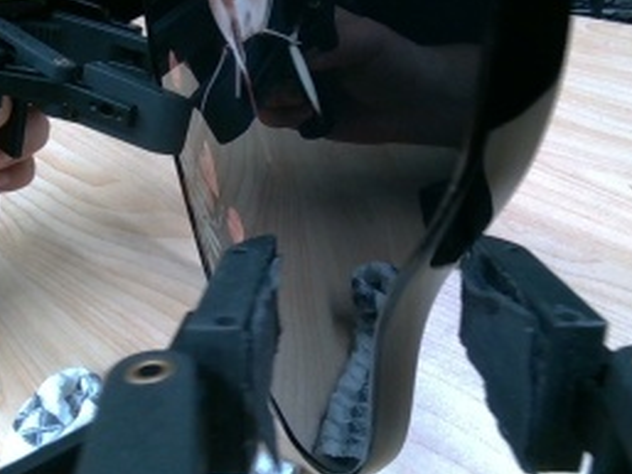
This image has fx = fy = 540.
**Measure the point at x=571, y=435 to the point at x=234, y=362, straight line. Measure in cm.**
4.8 cm.

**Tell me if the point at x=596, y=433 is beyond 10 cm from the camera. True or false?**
False.

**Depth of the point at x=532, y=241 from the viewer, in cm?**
27.3 cm.

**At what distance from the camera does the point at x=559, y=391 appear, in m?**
0.072 m.

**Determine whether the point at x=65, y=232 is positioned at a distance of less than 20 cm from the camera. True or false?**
False.

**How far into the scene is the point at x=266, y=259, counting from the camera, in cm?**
9.4 cm.

